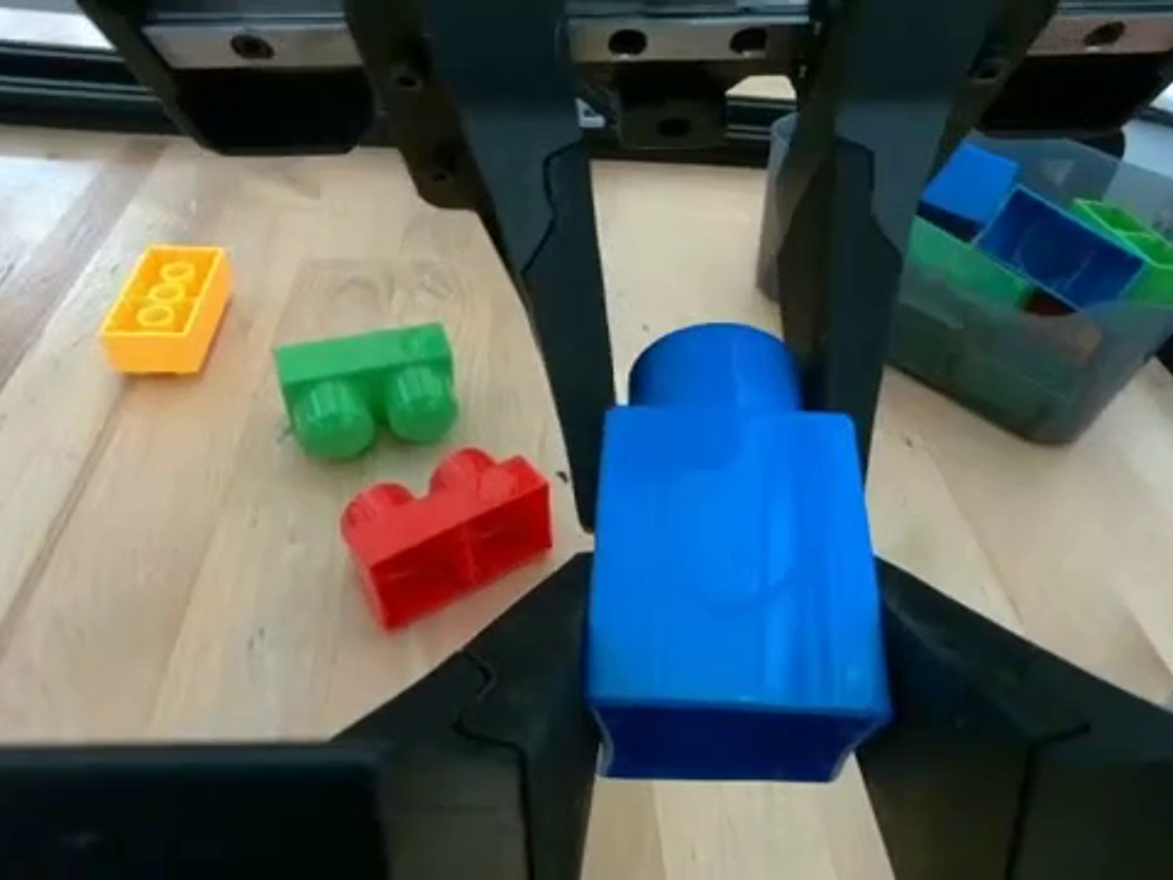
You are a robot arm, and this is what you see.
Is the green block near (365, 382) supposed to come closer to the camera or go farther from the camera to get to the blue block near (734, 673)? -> closer
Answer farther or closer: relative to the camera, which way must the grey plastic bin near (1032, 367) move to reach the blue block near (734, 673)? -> closer
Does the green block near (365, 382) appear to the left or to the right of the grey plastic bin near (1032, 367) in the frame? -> left
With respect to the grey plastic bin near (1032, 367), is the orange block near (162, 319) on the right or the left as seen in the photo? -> left
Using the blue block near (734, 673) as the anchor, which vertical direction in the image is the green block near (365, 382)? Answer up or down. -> up
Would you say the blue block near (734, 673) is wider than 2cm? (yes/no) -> yes
